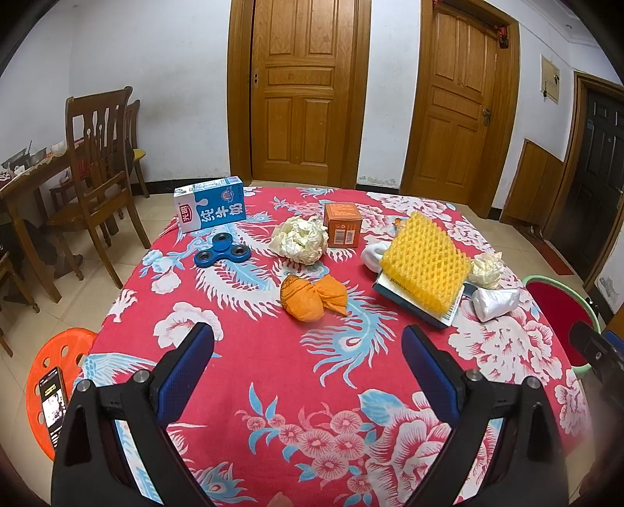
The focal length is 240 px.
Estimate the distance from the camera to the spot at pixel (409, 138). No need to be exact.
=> Approximately 1.50 m.
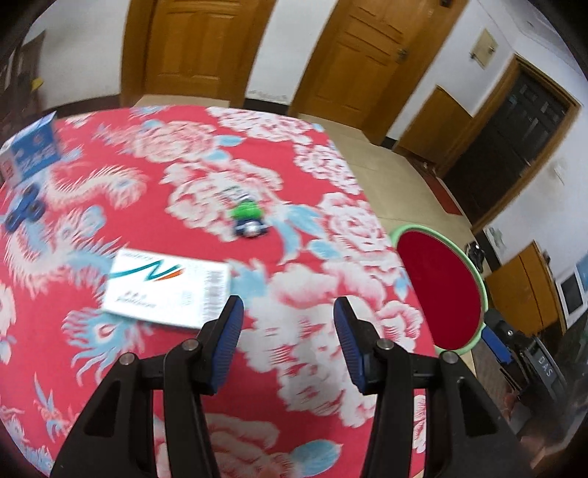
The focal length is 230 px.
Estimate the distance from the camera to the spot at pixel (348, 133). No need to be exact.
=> Approximately 1.86 m.
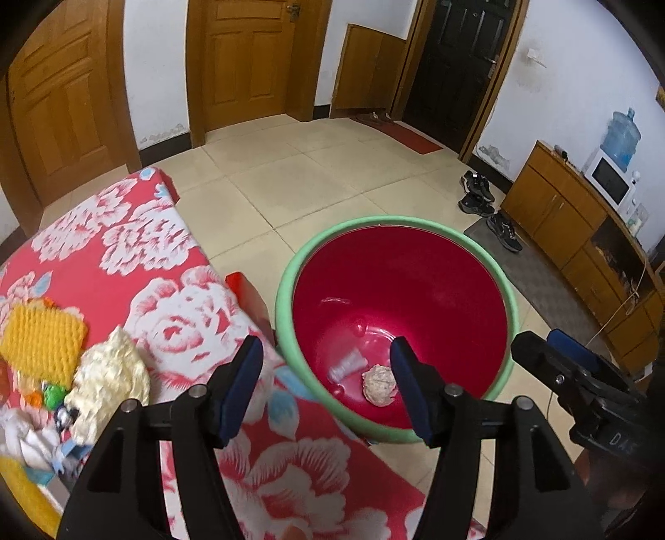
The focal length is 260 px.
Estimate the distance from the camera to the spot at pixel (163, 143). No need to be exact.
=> Approximately 1.17 m.
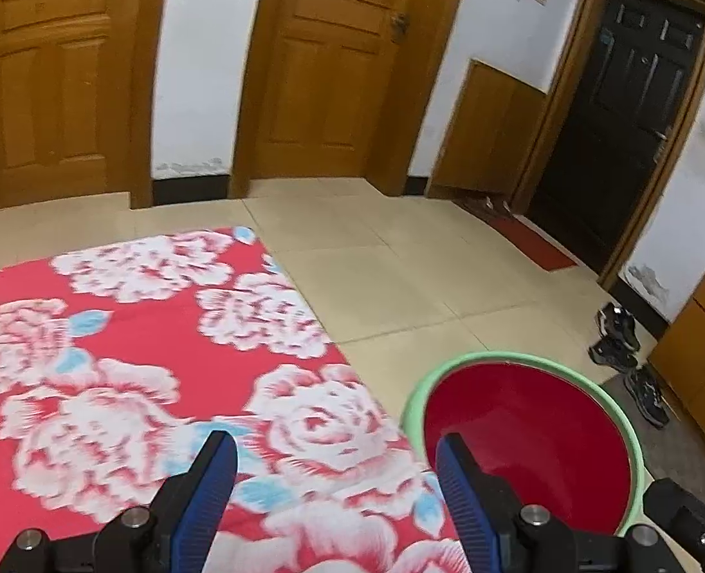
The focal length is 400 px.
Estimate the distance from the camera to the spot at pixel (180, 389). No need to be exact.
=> Approximately 0.24 m.
